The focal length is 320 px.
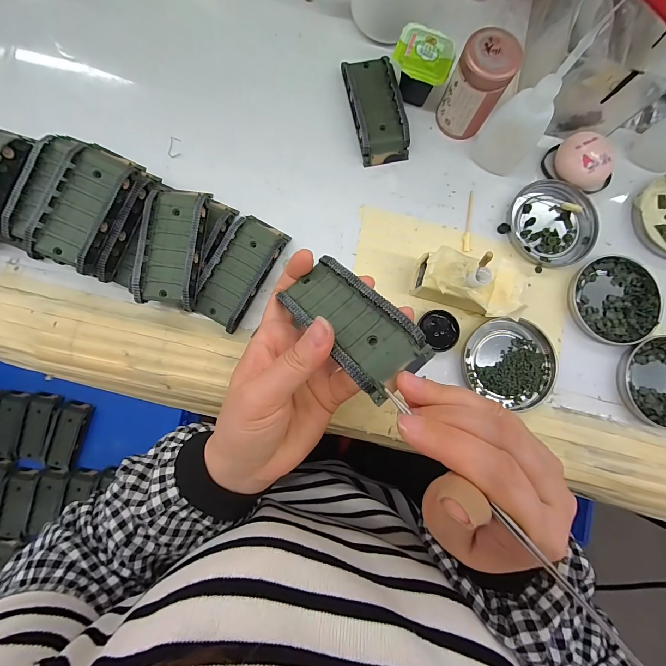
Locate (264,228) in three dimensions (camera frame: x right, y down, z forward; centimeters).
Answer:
(-5.9, -9.0, 27.7)

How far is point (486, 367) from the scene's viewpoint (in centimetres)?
27.9

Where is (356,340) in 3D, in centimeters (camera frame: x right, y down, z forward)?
(1.3, 0.4, 17.8)

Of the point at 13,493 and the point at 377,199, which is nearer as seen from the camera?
the point at 377,199

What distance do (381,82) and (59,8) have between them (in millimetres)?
326

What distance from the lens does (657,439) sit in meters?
0.27

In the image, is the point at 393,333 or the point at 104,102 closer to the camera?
the point at 393,333

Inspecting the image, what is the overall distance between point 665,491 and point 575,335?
0.473 feet

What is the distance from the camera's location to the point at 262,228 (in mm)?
276

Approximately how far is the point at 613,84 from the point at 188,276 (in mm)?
362

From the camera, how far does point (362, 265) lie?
0.947 feet

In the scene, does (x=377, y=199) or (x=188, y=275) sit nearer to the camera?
(x=188, y=275)

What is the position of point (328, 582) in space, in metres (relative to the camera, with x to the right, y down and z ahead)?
(-0.002, 0.143, 0.184)

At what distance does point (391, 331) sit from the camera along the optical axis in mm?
175

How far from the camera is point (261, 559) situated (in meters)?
0.18

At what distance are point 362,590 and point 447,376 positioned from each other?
0.547ft

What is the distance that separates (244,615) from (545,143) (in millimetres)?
431

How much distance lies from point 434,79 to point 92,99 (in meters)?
0.32

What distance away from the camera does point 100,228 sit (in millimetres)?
243

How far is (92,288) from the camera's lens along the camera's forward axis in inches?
10.97

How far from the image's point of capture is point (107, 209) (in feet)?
0.80

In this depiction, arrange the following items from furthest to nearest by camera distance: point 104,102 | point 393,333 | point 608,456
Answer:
1. point 104,102
2. point 608,456
3. point 393,333

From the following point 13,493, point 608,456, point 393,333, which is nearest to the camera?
point 393,333
